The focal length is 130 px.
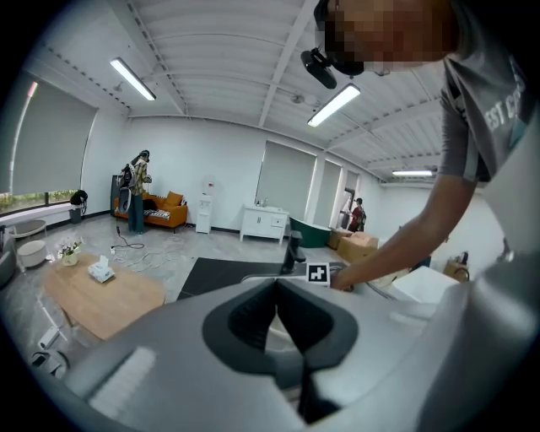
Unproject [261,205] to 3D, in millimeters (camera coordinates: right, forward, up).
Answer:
(-310, 3165, 278)

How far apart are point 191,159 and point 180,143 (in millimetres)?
535

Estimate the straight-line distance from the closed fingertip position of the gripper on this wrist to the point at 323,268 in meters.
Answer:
0.29

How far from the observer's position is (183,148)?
2.52 metres

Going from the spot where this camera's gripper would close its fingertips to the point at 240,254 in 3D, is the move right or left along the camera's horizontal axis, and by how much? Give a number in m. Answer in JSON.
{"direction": "left", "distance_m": 0.620}

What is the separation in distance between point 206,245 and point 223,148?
7.552 feet

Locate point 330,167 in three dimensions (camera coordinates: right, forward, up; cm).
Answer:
(178.1, 372.5, 156.6)

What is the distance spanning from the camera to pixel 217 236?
2.74 meters

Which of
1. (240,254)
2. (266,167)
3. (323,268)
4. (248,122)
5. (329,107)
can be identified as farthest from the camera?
(266,167)

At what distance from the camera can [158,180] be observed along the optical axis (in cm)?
246.5

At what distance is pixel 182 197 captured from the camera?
2705 millimetres

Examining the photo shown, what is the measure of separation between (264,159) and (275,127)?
0.84 m

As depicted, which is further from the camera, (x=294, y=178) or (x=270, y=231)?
(x=294, y=178)

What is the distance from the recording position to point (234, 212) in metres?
3.16

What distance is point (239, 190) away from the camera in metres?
3.10

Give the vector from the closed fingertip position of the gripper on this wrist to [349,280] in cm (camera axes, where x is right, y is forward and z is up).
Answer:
(20.1, 19.2, -12.5)

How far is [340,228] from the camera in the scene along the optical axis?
3.76 meters

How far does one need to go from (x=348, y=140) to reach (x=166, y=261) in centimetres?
413.2

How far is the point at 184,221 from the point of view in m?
2.73

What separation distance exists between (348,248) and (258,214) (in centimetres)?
225.2

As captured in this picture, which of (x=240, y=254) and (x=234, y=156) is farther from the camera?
(x=234, y=156)

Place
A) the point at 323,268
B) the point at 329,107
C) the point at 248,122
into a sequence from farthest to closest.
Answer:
the point at 248,122, the point at 329,107, the point at 323,268

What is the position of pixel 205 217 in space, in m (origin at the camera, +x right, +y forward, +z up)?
(-1.573, 2.700, -0.018)

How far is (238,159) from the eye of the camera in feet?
9.69

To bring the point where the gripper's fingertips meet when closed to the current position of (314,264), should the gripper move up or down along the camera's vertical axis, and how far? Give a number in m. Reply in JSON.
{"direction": "down", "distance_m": 0.093}

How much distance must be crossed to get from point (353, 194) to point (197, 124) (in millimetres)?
5237

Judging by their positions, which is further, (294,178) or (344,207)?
(344,207)
